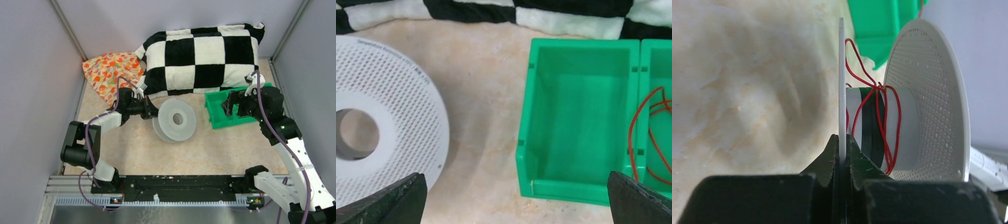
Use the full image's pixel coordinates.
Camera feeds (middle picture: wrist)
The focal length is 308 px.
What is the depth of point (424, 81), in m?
0.319
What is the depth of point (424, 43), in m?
0.477
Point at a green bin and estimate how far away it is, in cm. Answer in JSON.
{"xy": [579, 190], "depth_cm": 34.3}
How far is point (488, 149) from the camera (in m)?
0.419
